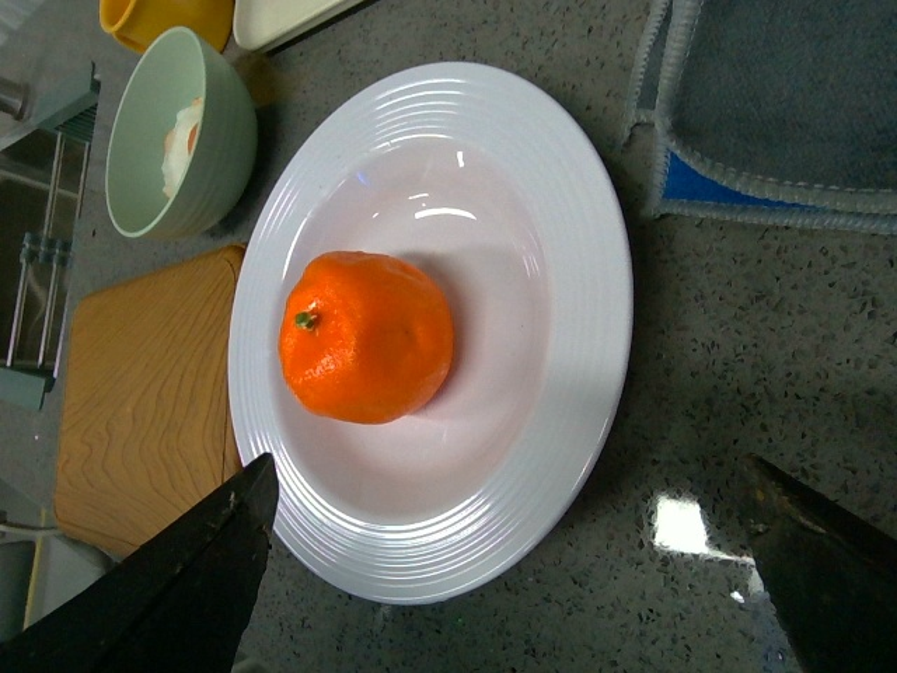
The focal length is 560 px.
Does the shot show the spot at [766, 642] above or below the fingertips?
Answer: below
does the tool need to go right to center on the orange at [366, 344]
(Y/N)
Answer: N
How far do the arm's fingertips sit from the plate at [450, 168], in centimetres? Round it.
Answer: 17 centimetres
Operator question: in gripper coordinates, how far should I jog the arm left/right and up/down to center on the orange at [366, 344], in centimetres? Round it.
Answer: 4 centimetres to the left / 3 centimetres down
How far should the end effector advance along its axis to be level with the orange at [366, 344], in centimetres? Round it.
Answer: 10 centimetres
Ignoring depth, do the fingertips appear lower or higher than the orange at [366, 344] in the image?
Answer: lower
